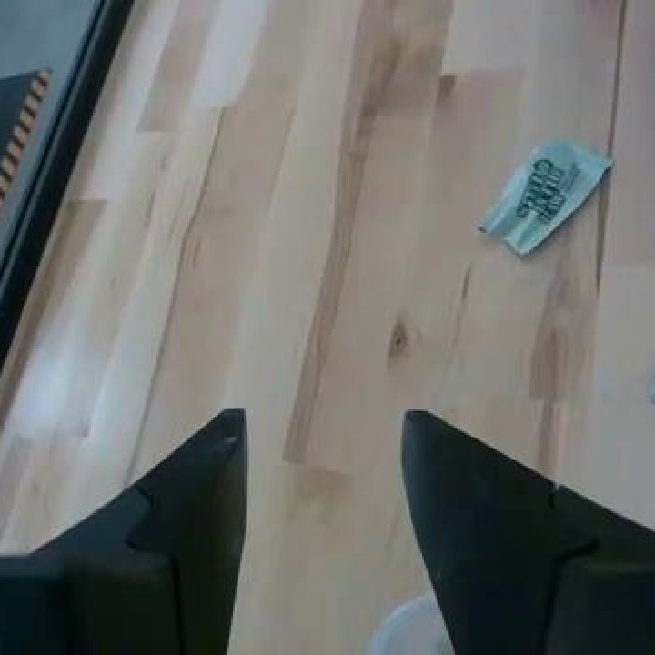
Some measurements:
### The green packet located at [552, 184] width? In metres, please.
Approximately 0.03 metres.

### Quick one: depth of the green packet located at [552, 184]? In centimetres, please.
Close to 27 centimetres.

